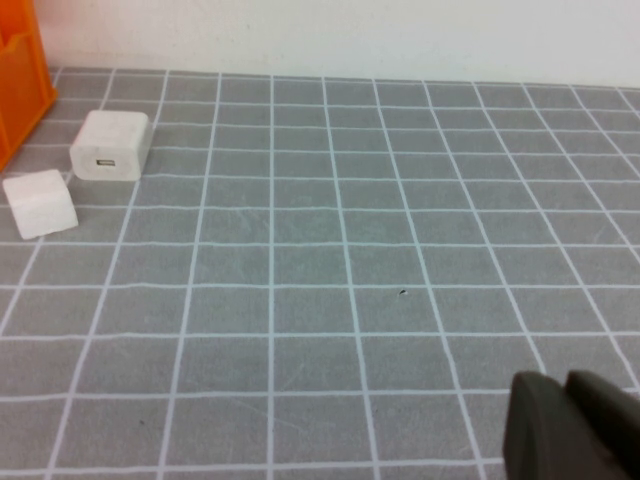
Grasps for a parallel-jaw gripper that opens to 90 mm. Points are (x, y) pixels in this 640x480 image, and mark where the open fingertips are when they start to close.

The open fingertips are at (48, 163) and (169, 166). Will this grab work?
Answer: Yes

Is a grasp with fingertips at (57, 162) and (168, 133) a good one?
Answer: Yes

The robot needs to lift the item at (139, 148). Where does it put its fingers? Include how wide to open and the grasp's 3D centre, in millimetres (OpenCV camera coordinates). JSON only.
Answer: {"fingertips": [[65, 138], [170, 168]], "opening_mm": 87, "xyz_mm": [-145, -72, 439]}

